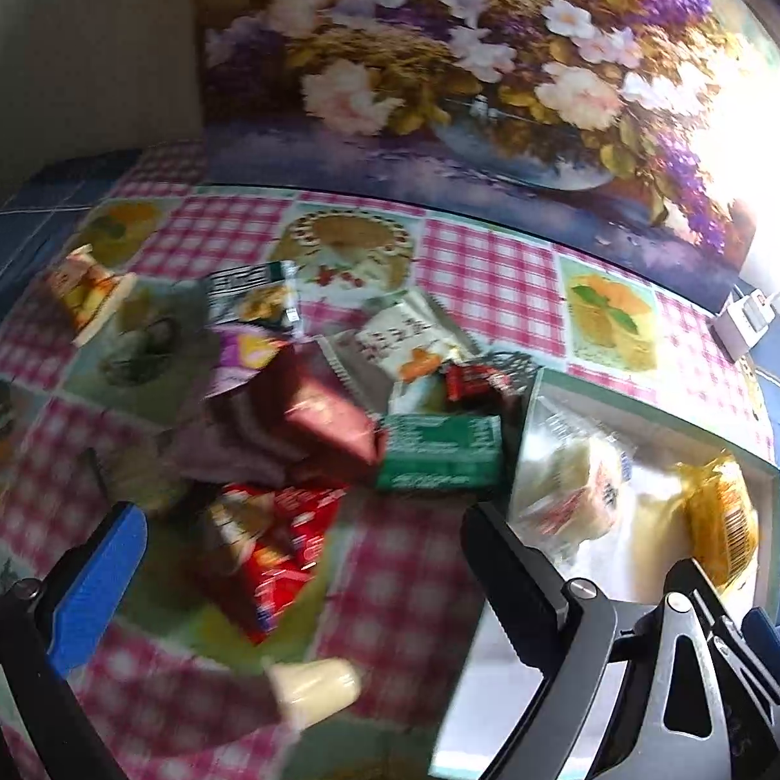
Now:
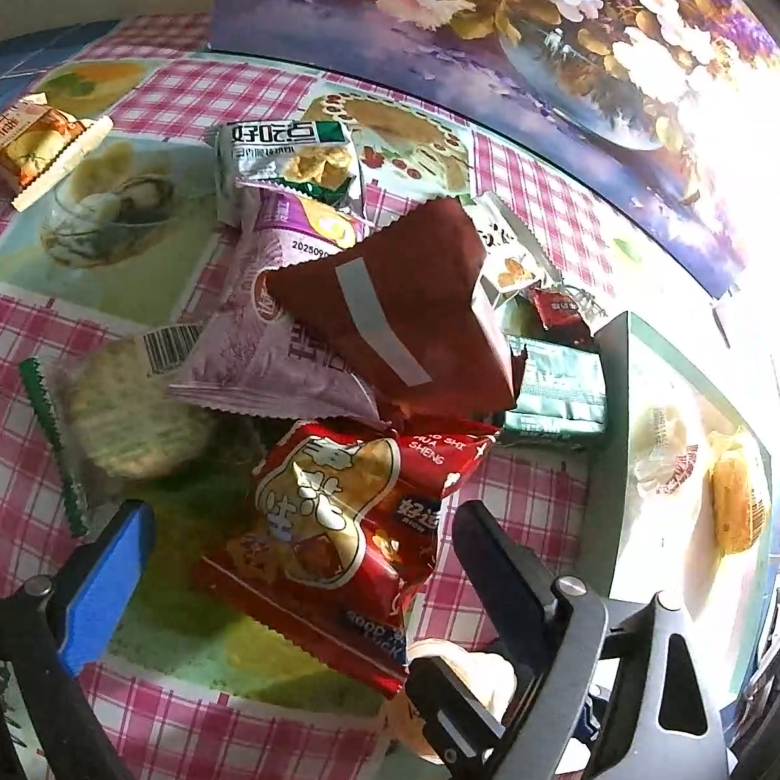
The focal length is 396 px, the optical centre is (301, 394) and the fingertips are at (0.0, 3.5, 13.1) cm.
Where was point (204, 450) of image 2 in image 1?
[185, 500]
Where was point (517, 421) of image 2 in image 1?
[390, 480]
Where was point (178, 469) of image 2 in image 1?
[172, 511]
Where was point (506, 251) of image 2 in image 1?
[414, 342]
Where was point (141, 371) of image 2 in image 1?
[153, 455]
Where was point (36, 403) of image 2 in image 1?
[97, 473]
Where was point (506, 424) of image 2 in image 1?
[380, 482]
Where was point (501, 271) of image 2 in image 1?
[405, 361]
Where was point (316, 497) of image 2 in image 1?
[221, 525]
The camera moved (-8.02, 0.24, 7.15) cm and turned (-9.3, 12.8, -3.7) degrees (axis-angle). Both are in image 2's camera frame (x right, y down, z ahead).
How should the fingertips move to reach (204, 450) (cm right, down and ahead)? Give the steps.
Match in image 1: (185, 500)
Lens distortion: small
With the camera's turn undone = (185, 500) rotated by (9.3, -12.8, 3.7) degrees = (80, 429)
Disparity in x = 80 − 204 = -124 px
Pixels from centre = 80 − 301 = -221 px
Depth = (focal length × move right − pixels from centre × move ahead) / disparity = (396 × (-8.02) − (-221) × 7.15) / (-124) = (-3175.92 − (-1580.15)) / (-124) = -1595.77 / (-124) = 12.9 cm
Right of the camera = (x − centre x) × depth / focal length = (204 − 301) × 12.9 / 396 = -3.2 cm
Down from the camera = (y − centre y) × depth / focal length = (450 − 394) × 12.9 / 396 = 1.8 cm
Offset = (right, down, depth) − fingertips = (-3.2, 1.8, 12.9) − (0.0, 3.5, 13.1) = (-3.2, -1.7, -0.2) cm
Would closing now pinch that exact spot? maybe
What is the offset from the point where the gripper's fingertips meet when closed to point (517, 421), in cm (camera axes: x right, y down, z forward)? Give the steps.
Match in image 1: (390, 480)
Lens distortion: too large to triangulate
Depth by eye ≈ 13.2 cm
Right of the camera ≈ 8.1 cm
Down from the camera ≈ 1.0 cm
Offset = (right, down, depth) − fingertips = (8.1, 1.0, 13.2) − (0.0, 3.5, 13.1) = (8.1, -2.5, 0.1) cm
Would closing now pinch that exact spot? no
